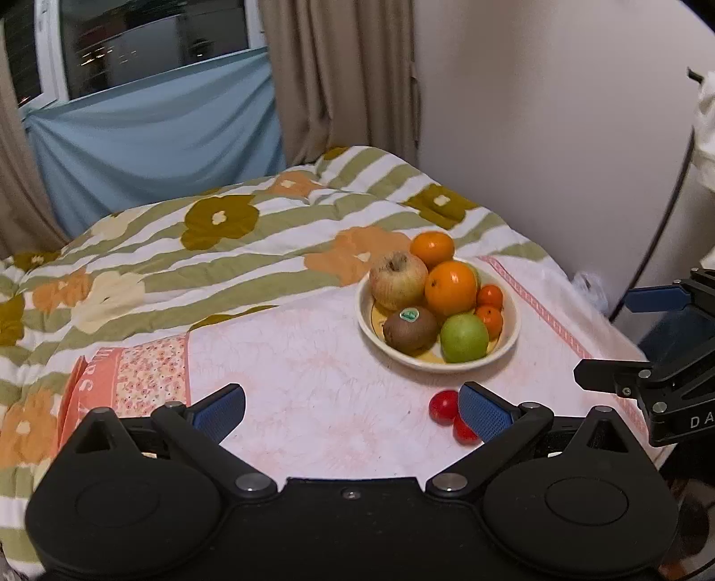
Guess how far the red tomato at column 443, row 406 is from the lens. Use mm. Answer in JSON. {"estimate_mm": 292}
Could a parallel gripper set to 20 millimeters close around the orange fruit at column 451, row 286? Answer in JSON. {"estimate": false}
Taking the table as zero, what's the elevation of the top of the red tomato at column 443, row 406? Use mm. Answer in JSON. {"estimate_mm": 25}
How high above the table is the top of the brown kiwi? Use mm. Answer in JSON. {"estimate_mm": 43}
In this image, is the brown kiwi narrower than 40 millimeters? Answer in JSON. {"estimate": false}
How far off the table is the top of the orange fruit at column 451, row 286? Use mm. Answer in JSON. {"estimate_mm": 80}
